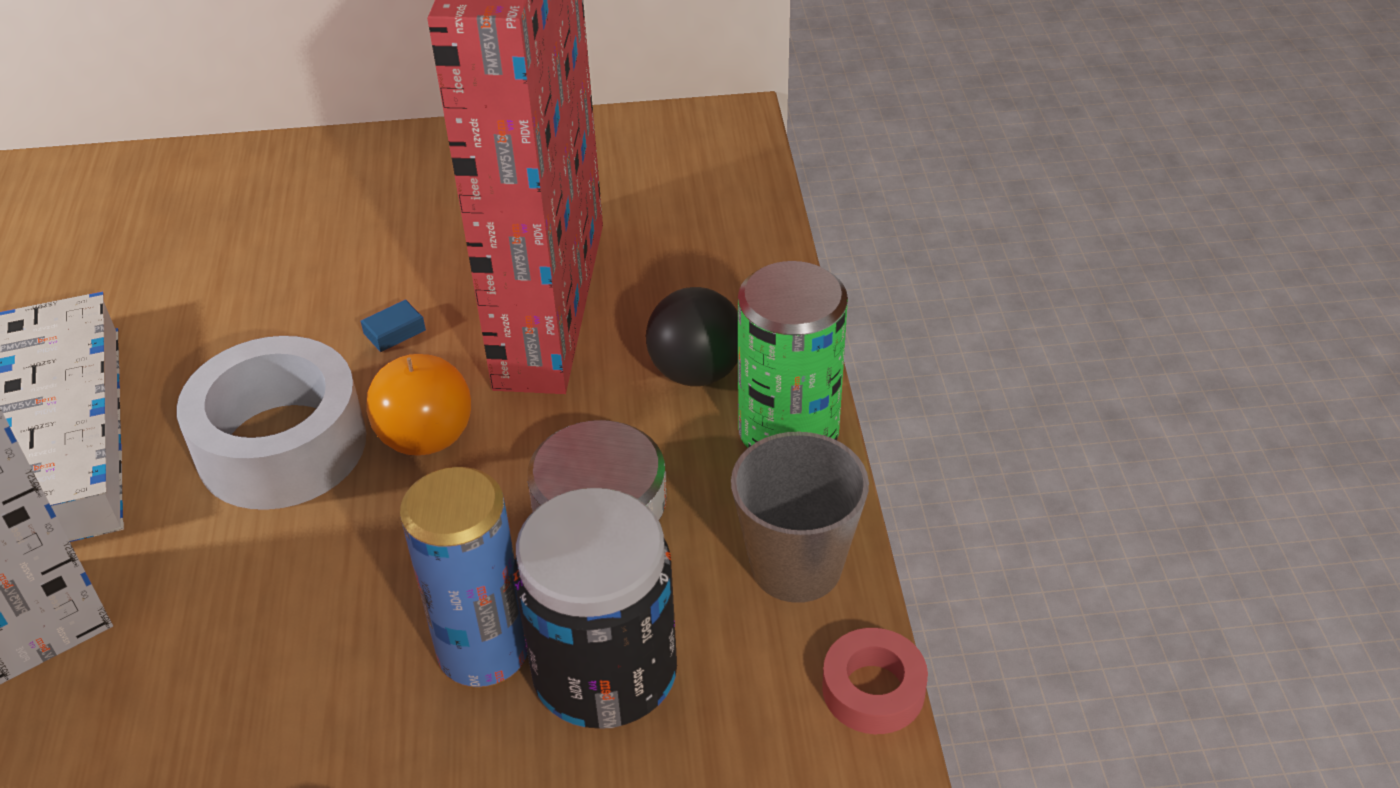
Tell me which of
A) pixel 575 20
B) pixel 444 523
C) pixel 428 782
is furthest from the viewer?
pixel 575 20

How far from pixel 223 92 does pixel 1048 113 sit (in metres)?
1.523

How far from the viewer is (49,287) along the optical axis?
107.5cm

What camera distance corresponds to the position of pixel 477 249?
0.899m

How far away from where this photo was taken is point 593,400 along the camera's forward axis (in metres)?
0.979

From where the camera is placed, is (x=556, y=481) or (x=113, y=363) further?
(x=113, y=363)

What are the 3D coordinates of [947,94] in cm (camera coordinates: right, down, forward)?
(41.0, -49.6, 239.7)

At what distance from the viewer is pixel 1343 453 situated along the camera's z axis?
1.813 meters

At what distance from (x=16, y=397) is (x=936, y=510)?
110.8 centimetres

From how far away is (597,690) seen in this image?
2.510ft

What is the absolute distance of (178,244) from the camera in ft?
3.636

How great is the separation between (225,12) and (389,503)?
0.463 metres

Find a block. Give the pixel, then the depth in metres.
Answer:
[393, 325], 1.014 metres

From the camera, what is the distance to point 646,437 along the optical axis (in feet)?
2.970

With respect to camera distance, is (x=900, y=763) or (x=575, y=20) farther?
(x=575, y=20)

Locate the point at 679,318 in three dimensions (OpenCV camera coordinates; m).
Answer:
(-0.013, -0.049, 0.942)

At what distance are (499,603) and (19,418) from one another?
37.7cm

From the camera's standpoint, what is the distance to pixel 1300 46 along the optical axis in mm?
2477
